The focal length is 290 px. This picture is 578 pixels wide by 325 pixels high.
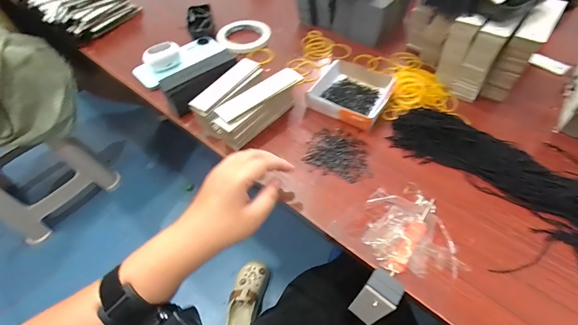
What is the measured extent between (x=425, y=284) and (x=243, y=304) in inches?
31.85

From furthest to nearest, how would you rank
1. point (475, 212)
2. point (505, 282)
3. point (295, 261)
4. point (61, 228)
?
point (61, 228), point (295, 261), point (475, 212), point (505, 282)

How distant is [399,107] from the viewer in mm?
453

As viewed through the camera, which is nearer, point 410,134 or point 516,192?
point 516,192

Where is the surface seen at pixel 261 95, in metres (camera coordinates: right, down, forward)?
(-0.040, -0.096, 0.413)

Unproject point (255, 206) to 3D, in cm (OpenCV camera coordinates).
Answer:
(-3.4, 4.6, 29.9)

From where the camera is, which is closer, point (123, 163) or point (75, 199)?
point (75, 199)

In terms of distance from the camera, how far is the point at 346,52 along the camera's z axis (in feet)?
1.84

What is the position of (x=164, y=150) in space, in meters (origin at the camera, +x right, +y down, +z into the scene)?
(-0.567, -0.056, 1.318)

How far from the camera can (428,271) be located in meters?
0.30

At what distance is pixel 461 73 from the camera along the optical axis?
17.61 inches

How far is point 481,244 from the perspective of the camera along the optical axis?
31.8cm

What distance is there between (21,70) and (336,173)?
3.275 ft

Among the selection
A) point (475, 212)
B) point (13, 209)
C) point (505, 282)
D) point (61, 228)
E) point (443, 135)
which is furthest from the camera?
point (61, 228)

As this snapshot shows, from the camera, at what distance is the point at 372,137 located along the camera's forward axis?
0.42 metres

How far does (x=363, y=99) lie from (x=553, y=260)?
0.994 ft

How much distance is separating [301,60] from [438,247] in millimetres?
395

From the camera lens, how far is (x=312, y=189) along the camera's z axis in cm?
37.2

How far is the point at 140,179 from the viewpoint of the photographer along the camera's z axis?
1338 mm

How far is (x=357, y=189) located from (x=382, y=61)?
28.5 cm

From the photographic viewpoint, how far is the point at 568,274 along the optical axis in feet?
0.97

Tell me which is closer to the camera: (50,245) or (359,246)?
(359,246)

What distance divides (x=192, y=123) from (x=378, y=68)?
0.33 m
